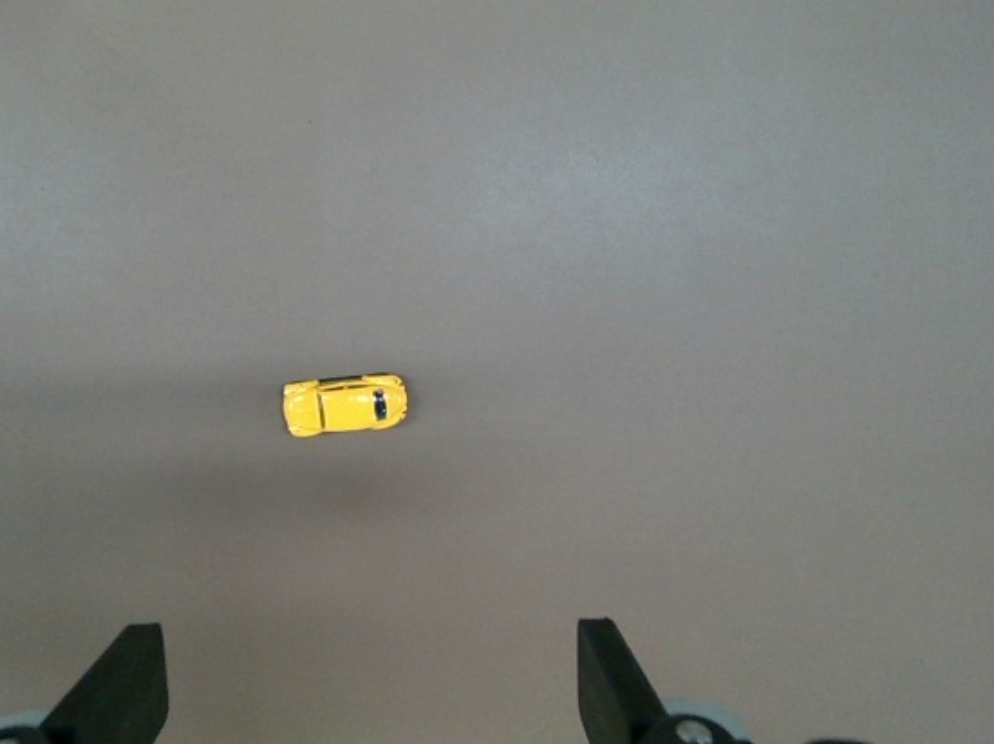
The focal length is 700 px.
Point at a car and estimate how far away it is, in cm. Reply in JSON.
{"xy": [369, 401], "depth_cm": 57.3}
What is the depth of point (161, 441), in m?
0.64
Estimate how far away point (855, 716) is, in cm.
63.2
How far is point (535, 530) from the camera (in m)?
0.63
